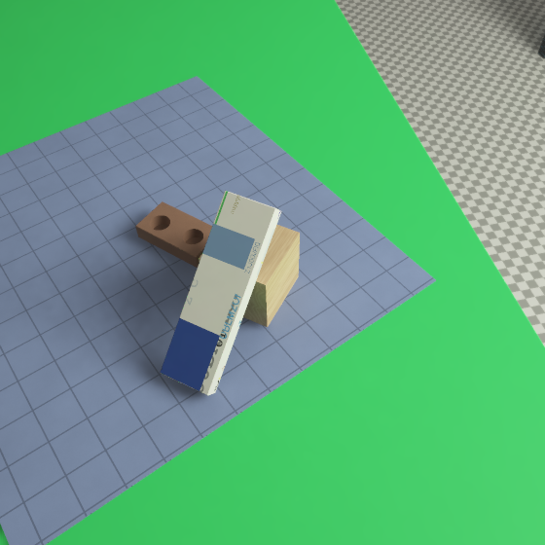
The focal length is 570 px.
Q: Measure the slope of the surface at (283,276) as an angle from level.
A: 90 deg
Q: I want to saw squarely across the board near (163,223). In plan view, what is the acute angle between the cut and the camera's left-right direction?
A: 56 deg
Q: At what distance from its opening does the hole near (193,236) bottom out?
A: 0.5in
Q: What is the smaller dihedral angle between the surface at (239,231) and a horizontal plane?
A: 39 deg
